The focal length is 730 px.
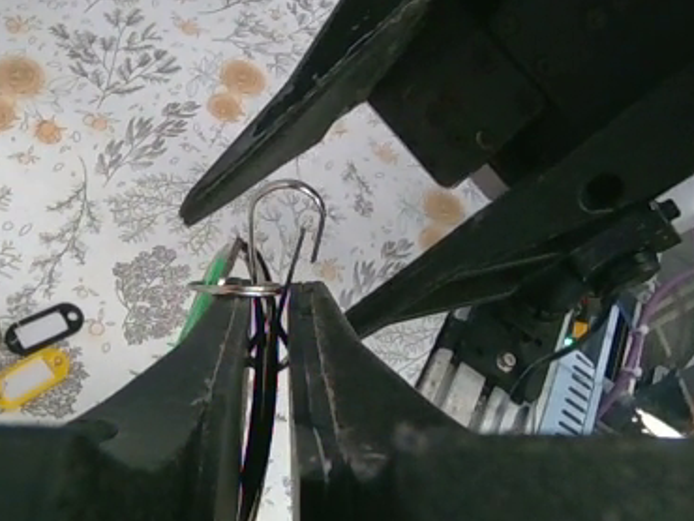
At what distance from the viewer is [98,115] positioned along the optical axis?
527 millimetres

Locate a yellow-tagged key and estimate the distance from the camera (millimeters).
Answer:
(27, 379), 414 millimeters

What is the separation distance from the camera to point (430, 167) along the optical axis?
22.5 cm

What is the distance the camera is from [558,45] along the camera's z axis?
172 mm

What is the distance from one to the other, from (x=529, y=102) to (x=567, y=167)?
0.103 feet

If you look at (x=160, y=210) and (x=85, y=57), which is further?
(x=85, y=57)

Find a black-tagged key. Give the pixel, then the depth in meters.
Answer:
(36, 330), 0.431 meters

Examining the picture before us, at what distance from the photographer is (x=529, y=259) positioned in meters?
0.20

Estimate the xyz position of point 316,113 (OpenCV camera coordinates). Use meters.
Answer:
(-0.008, -0.038, 0.186)

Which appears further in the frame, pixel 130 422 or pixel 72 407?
pixel 72 407

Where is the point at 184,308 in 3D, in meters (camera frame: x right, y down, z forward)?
(-0.108, 0.031, 0.482)

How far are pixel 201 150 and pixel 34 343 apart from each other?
0.649 ft

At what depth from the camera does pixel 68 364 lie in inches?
16.95

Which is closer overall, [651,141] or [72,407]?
[651,141]

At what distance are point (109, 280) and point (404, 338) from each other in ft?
0.70

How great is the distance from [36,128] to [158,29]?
153 millimetres

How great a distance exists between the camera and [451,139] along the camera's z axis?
21.4 cm

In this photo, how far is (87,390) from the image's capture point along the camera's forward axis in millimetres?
429

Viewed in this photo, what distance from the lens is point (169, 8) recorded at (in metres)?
0.61

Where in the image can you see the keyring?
(235,289)
